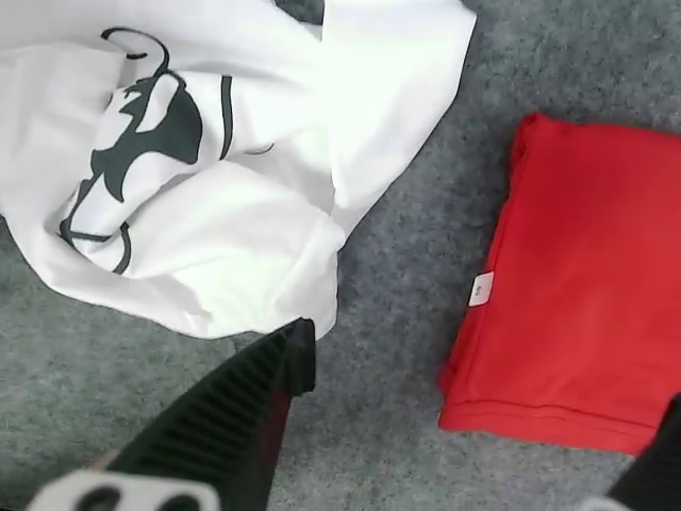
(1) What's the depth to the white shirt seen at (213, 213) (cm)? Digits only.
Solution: 19.0
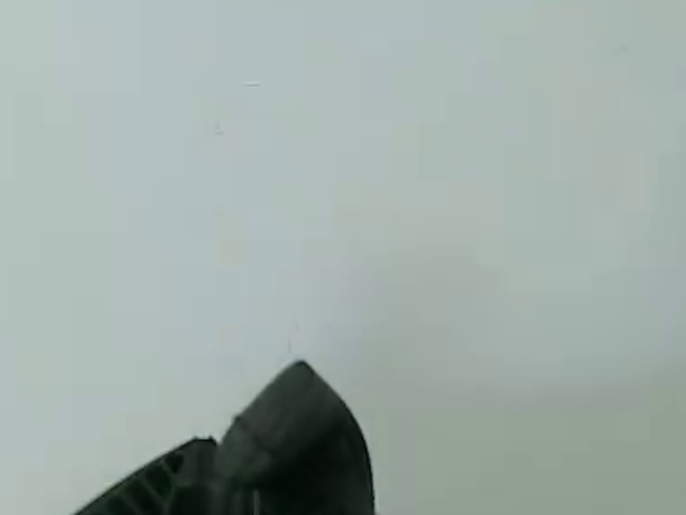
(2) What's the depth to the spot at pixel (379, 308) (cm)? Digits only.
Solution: 38.0
